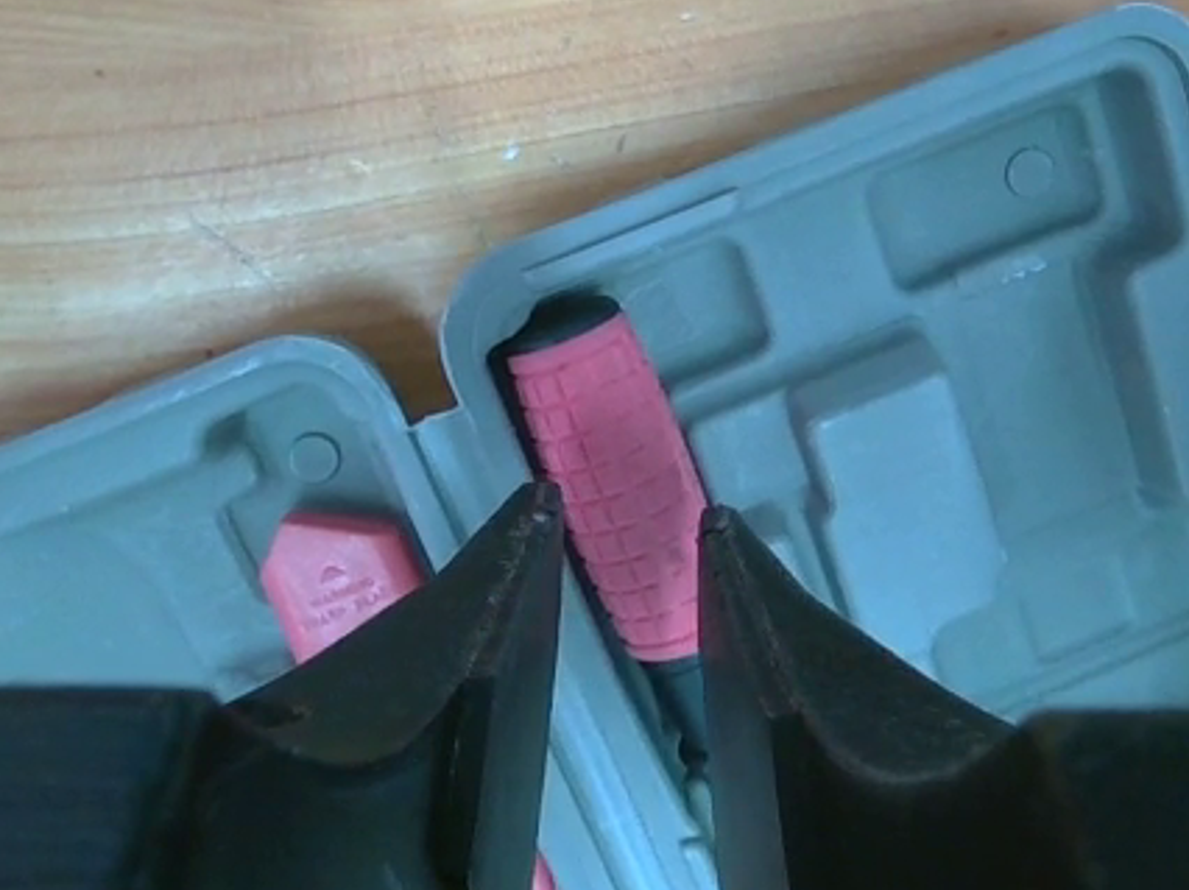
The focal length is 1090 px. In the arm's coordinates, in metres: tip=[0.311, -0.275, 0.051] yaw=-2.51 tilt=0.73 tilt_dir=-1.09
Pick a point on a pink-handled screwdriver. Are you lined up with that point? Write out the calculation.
Pink-handled screwdriver: at (598, 419)
Going straight down, the gripper lands at: (616, 503)
Gap right in the image ≈ -0.003 m
Gap up in the image ≈ 0.013 m
Image right, in the arm's axes = (cos(yaw), sin(yaw)) = (cos(-2.51), sin(-2.51)) = (-0.807, -0.590)
Image up, in the arm's axes = (-sin(yaw), cos(yaw)) = (0.590, -0.807)
Move = gap right * image right + gap up * image up = -0.003 * (-0.807, -0.590) + 0.013 * (0.590, -0.807) = (0.010, -0.009) m
Goal = tip + move = (0.311, -0.275) + (0.010, -0.009) = (0.321, -0.284) m
Length of the move = sqrt(0.010^2 + (-0.009)^2) = 0.013 m
Lined up (within 0.02 m)? 0.013 < 0.02, so yes
